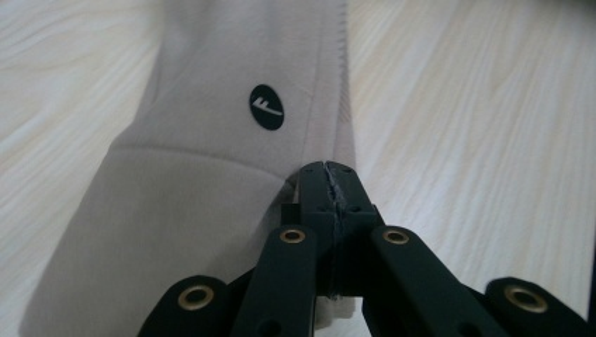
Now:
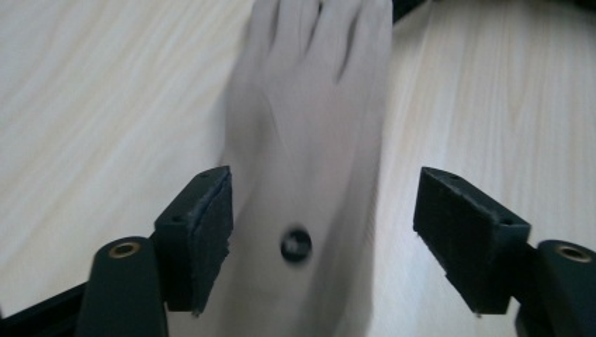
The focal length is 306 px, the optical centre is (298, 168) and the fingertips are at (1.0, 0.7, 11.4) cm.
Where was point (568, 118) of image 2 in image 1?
[557, 102]
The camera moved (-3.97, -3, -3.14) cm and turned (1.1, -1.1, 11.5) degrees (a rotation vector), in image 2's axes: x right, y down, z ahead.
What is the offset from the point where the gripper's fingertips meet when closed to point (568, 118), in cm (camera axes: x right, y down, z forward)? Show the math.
In image 1: (557, 102)
Lens distortion: small
Without the rotation = (557, 102) rotated by (-1.1, 1.1, -11.5) degrees = (548, 56)
Shift in y = 56 - 118 = -62 px
Pixels from centre = 56 - 168 = -112 px
Depth = (focal length × move down - pixels from centre × move ahead) / shift = (306 × (-3) - (-112) × (-3.14)) / (-62) = (-918 - 351.68) / (-62) = -1269.68 / (-62) = 20.5 cm
Right of the camera ≈ 18.3 cm
Down from the camera ≈ -3.4 cm
From the fingertips = (right, down, depth) - fingertips = (18.3, -3.4, 20.5) - (1.0, 0.7, 11.4) = (17.3, -4.1, 9.1) cm
Would the fingertips close on that exact spot? no
